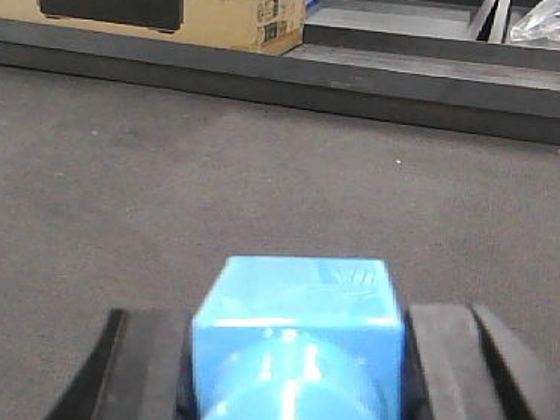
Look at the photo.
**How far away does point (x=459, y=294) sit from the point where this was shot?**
68.8 cm

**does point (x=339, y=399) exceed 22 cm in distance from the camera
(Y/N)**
N

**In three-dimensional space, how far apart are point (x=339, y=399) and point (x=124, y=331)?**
3.4 cm

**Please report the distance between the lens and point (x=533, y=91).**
91.1 cm

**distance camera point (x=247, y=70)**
102.7 cm

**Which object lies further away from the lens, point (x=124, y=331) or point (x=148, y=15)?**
Point (x=148, y=15)

